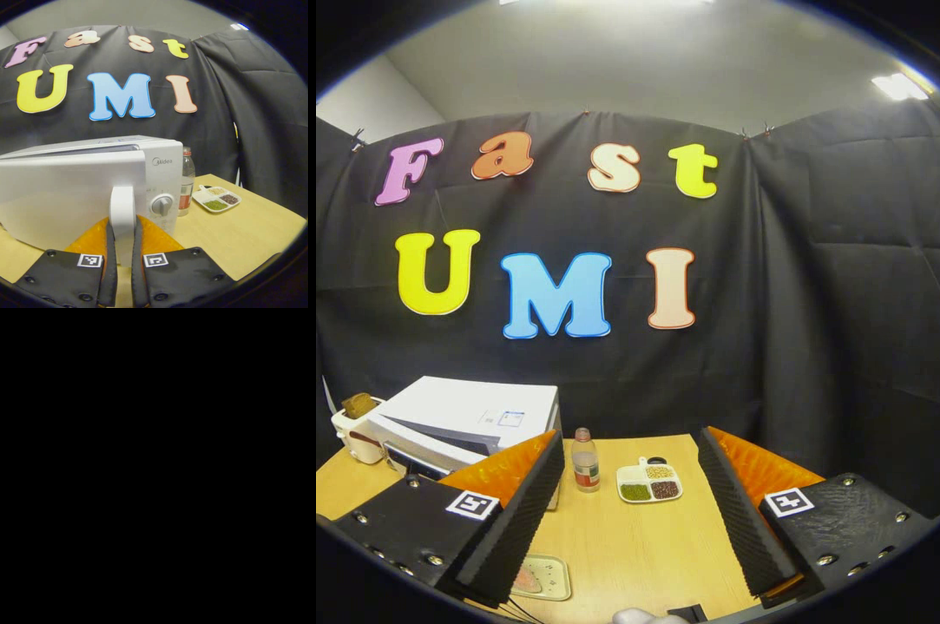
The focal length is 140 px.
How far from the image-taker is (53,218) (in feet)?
0.351

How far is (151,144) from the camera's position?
210 millimetres

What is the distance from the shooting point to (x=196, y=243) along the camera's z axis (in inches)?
10.31

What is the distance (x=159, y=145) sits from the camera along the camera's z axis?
0.700 ft

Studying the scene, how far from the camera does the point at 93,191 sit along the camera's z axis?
0.113 m

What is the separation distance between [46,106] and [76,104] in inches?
6.03

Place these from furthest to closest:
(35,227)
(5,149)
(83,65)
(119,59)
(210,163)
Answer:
(210,163)
(119,59)
(83,65)
(5,149)
(35,227)

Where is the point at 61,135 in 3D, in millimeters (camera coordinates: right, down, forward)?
(-421, -101, 527)

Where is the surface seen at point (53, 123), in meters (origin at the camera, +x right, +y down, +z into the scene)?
(-0.458, -0.171, 0.501)

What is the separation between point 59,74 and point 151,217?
834mm

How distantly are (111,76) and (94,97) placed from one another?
185mm

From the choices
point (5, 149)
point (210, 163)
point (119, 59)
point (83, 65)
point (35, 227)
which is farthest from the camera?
point (210, 163)

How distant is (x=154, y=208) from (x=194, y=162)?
24.87 inches

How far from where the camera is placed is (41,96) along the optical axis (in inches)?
17.91

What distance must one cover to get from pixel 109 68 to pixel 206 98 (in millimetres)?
669

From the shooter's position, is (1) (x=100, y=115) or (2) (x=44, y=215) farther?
(1) (x=100, y=115)

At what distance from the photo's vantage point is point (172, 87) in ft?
2.514

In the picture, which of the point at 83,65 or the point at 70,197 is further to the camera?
the point at 83,65

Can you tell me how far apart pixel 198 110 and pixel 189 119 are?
11.9 cm

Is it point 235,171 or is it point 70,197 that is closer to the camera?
point 70,197

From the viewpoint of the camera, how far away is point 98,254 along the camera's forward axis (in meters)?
0.058

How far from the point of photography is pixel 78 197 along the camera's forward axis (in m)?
0.110

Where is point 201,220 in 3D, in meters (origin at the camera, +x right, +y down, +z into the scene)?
(0.160, 0.224, 0.360)
